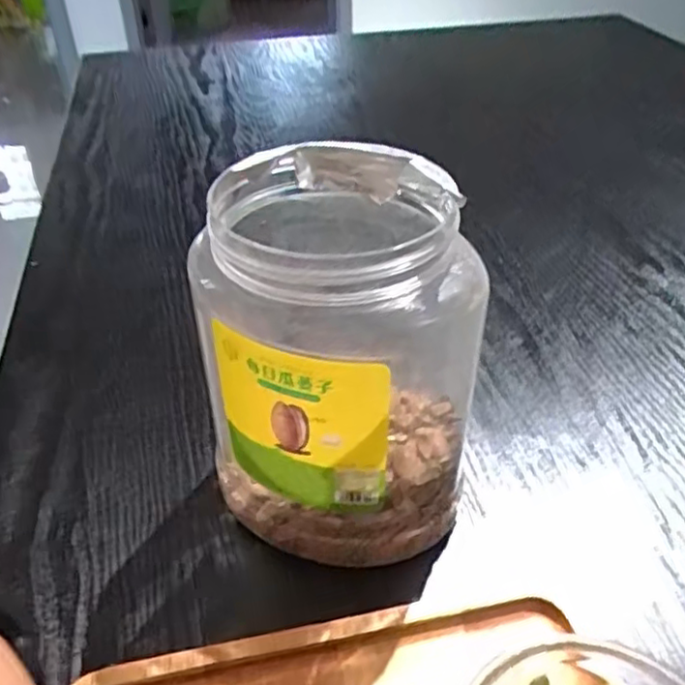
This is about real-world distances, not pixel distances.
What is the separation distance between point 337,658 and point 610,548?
133 millimetres

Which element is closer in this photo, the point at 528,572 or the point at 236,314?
the point at 236,314

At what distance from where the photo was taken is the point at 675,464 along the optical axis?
0.34 meters

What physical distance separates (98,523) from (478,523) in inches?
7.05

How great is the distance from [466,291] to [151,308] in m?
0.28

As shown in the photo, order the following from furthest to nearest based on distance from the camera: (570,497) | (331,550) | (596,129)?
(596,129), (570,497), (331,550)

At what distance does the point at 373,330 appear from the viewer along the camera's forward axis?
0.23 meters

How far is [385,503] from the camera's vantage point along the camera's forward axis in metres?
0.28

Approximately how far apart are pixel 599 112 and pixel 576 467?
2.681 ft

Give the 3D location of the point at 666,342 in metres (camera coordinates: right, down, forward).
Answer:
(0.198, 0.000, 0.418)

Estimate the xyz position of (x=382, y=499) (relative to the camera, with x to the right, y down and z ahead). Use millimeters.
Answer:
(16, 64, 277)

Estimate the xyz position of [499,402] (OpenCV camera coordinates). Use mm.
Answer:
(88, 33, 382)

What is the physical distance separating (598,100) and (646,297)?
645 millimetres

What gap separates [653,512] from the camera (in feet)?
1.05

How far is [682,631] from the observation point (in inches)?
10.77

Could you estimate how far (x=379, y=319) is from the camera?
0.22 metres

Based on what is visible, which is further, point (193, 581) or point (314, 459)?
point (193, 581)

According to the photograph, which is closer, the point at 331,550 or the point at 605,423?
the point at 331,550

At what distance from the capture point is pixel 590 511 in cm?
32.2

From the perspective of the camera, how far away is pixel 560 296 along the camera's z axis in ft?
1.50

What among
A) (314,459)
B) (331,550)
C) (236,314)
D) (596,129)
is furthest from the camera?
(596,129)

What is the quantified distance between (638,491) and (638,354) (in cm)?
10.6

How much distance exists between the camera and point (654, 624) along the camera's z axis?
0.902 ft
